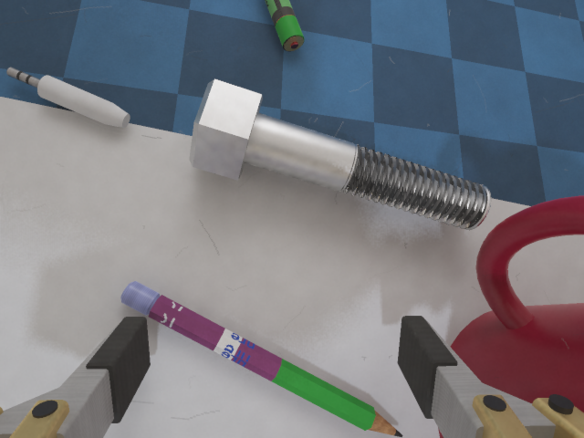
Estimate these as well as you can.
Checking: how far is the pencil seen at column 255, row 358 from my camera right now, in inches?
5.1
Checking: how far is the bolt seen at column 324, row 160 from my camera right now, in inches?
5.3
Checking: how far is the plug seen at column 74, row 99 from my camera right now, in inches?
5.5
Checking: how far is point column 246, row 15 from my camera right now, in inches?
6.9
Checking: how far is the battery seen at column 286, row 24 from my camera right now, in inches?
6.5
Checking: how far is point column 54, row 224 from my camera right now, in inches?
5.3
